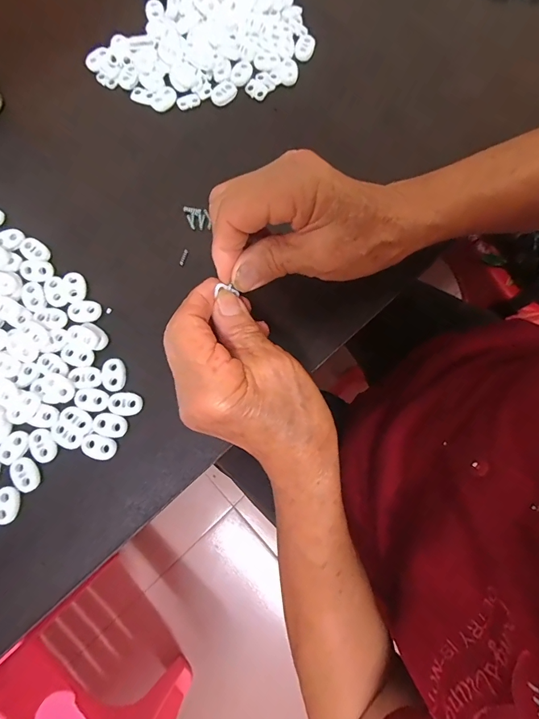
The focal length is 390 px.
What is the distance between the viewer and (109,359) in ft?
0.882

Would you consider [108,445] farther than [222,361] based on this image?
Yes

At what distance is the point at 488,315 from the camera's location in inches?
19.71

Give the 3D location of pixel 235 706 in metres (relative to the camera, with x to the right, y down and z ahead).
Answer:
(-0.100, 1.013, 1.128)

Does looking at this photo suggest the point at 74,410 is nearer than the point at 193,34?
Yes

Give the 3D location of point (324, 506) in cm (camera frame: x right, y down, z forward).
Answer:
(3.0, 8.0, 21.1)

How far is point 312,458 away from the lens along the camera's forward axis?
20.0 cm

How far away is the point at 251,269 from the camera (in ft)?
0.713

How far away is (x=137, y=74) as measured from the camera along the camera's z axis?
313 millimetres

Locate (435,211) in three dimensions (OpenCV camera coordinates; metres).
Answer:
(0.090, -0.080, 0.210)

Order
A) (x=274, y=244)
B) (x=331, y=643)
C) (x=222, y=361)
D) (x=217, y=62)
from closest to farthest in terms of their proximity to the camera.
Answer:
(x=222, y=361)
(x=274, y=244)
(x=331, y=643)
(x=217, y=62)

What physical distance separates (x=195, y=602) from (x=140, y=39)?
3.777 ft

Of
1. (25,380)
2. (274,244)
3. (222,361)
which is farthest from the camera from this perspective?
(25,380)

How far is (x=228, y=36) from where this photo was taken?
317 millimetres

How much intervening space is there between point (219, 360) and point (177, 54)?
0.936 feet

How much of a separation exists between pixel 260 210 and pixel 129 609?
1.074 m

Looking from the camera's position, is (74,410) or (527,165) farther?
(74,410)

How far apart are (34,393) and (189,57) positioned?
28.7 cm

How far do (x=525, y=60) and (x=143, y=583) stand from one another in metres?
1.141

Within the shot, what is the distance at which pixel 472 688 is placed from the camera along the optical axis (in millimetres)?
184

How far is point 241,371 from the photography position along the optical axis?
18.6 cm

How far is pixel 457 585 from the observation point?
223 millimetres

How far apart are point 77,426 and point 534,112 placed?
49.2 centimetres
